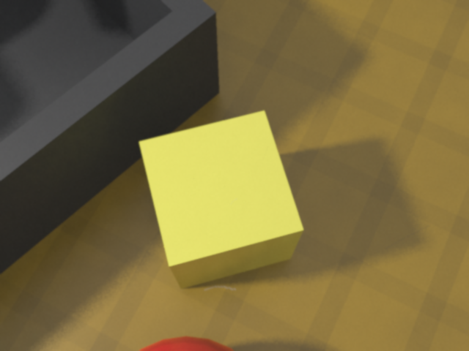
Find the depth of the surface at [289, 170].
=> approx. 31.1 centimetres
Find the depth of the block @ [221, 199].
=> approx. 24.4 centimetres
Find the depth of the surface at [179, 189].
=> approx. 24.6 centimetres
